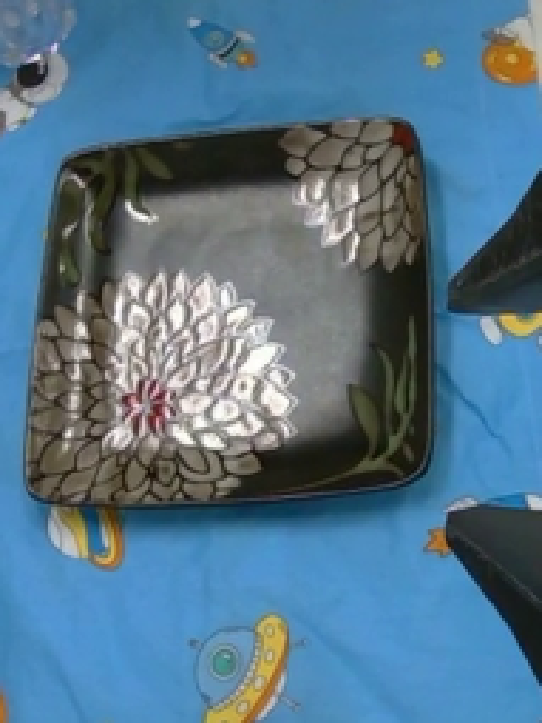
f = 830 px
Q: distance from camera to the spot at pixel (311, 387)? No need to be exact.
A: 15 inches
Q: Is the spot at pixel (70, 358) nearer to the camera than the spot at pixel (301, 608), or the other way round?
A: the spot at pixel (301, 608)
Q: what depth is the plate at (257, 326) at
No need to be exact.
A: 16 inches
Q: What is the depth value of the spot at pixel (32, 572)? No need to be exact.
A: 16 inches
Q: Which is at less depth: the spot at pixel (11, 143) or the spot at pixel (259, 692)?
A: the spot at pixel (259, 692)
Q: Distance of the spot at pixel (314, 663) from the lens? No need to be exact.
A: 14 inches
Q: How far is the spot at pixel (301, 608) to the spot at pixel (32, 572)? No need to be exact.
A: 5 inches
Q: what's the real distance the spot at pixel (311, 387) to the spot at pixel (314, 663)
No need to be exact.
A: 5 inches
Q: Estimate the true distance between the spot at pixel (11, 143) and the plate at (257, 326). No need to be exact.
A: 8 inches
